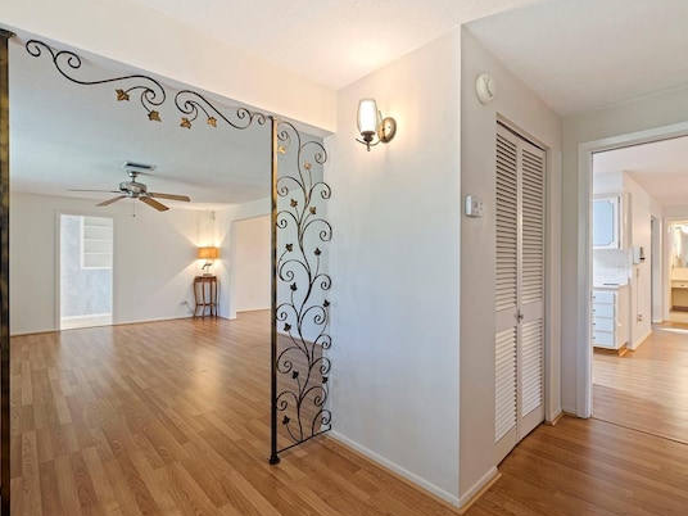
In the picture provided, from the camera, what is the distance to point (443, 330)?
1.91 m

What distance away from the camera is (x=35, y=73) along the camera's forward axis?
2324mm

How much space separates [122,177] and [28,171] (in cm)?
107

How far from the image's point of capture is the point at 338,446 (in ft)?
8.22

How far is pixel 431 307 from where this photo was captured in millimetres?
1973

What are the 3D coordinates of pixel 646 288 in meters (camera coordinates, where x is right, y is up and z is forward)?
(5.20, -0.52, 5.90)

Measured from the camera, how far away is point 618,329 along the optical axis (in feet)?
15.5

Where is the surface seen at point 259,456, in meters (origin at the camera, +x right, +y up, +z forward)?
(-0.57, -1.35, 2.37)

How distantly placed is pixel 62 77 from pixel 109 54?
102 cm

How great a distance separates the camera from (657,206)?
6844 millimetres

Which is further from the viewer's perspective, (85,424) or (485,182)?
(85,424)

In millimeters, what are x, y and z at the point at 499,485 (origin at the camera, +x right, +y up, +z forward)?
(922, -1343, 2031)

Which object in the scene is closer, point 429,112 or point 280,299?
point 429,112

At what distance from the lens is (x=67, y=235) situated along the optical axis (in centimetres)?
769

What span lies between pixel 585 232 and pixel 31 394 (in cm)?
537

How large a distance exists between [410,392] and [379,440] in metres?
0.46

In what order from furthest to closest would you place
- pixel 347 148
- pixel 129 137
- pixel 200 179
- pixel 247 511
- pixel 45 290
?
pixel 45 290 > pixel 200 179 > pixel 129 137 > pixel 347 148 > pixel 247 511

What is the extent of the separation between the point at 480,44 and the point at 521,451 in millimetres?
2648

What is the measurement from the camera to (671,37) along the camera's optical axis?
1.95m

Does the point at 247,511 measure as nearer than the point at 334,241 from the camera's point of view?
Yes

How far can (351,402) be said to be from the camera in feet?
8.19

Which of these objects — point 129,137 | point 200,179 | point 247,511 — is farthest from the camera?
point 200,179

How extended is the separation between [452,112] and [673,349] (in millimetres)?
5628
